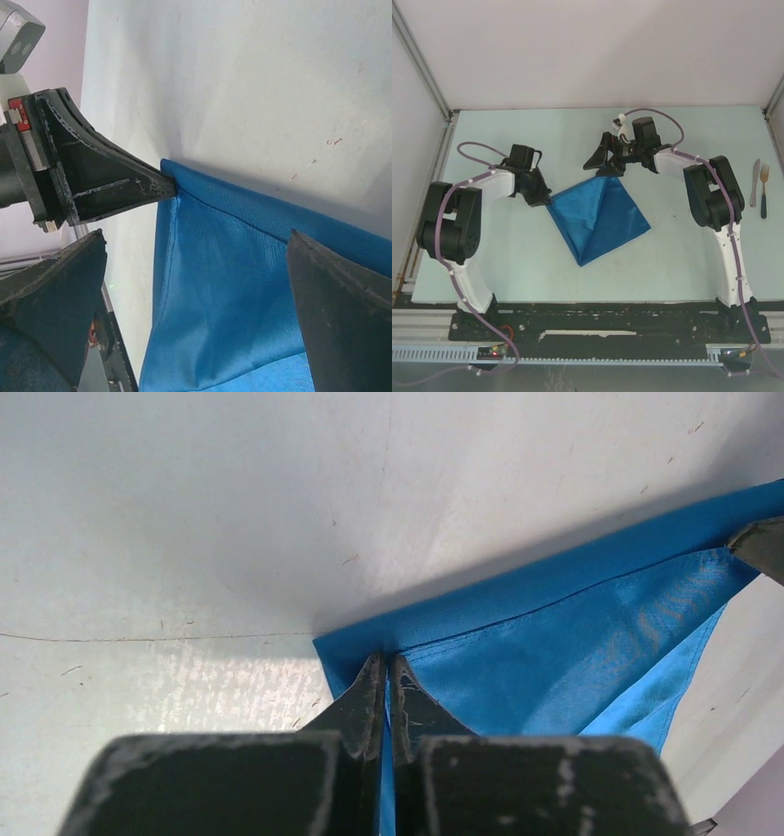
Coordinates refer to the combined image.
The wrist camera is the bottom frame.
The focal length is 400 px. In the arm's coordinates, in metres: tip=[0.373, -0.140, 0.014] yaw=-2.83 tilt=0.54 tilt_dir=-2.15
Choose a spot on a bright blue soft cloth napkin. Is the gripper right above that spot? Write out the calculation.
Bright blue soft cloth napkin: at (573, 642)
Where the gripper would land: (384, 655)
Gap right in the image ≈ 0.093 m
Gap up in the image ≈ -0.016 m, after correcting for the viewing angle (in raw pixels, the point is above the landing spot)
Image right, in the arm's axes = (cos(yaw), sin(yaw)) = (cos(-2.83), sin(-2.83)) = (-0.952, -0.307)
Image up, in the arm's axes = (-sin(yaw), cos(yaw)) = (0.307, -0.952)
Move = gap right * image right + gap up * image up = 0.093 * (-0.952, -0.307) + (-0.016) * (0.307, -0.952) = (-0.093, -0.013) m
New position = tip + move = (0.373, -0.140) + (-0.093, -0.013) = (0.280, -0.153) m
Length of the move = sqrt((-0.093)^2 + (-0.013)^2) = 0.094 m
Lined up (within 0.02 m)? 0.094 >= 0.02, so no
